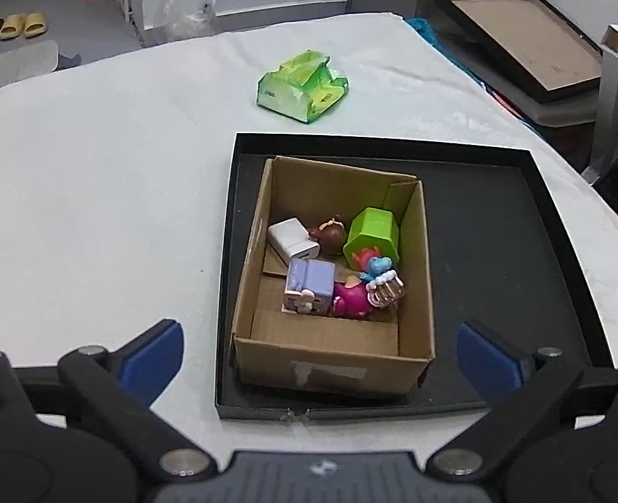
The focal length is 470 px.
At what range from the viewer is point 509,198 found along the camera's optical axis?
1.984ft

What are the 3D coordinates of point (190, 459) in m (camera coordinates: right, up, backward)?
(-0.018, -0.031, -0.063)

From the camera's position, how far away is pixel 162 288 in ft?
1.551

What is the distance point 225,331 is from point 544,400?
15.49 inches

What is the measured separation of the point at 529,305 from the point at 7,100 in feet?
2.804

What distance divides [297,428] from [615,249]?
19.68 inches

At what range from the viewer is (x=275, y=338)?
1.443ft

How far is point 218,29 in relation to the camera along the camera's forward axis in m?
1.690

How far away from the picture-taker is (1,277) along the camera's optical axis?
0.457 meters

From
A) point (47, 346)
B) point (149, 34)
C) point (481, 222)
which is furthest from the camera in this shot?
point (149, 34)

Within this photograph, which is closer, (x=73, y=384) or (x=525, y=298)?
(x=73, y=384)

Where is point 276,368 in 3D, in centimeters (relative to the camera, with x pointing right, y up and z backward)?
(-2.6, -9.4, -36.9)

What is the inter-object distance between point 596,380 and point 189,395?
0.383m

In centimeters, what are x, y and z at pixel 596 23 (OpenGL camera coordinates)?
(76.3, 58.6, -94.9)

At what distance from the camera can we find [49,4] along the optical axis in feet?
5.967

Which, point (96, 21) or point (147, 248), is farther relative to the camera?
point (96, 21)

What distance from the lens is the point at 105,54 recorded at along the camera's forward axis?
5.146ft

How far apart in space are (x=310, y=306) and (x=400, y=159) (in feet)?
0.915

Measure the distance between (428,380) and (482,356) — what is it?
1.126 ft

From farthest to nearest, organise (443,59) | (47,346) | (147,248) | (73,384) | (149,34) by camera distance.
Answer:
(149,34), (443,59), (147,248), (47,346), (73,384)

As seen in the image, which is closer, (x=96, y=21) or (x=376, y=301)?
(x=376, y=301)

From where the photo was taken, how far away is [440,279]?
0.517 metres

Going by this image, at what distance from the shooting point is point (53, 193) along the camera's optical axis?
0.541 metres
